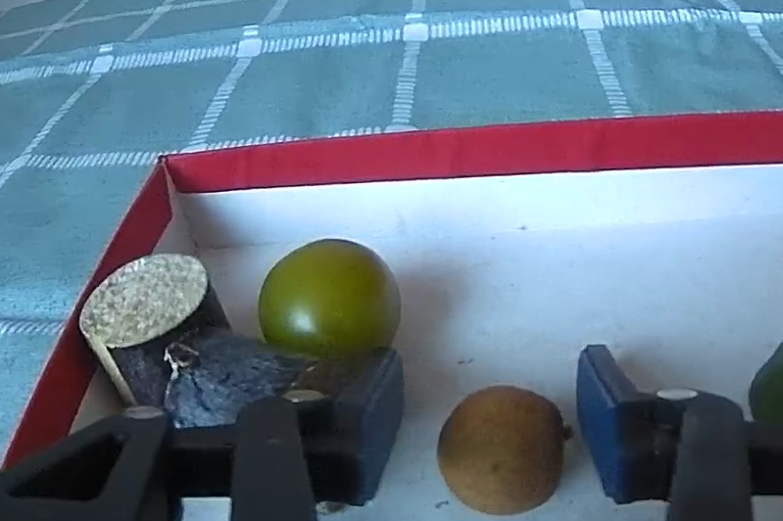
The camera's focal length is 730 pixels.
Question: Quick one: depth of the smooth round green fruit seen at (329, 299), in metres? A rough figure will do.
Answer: 0.16 m

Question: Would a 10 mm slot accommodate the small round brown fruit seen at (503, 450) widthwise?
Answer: nope

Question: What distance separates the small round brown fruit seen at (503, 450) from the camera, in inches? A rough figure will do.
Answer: 5 in

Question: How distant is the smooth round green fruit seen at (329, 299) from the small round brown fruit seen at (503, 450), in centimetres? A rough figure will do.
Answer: 5 cm

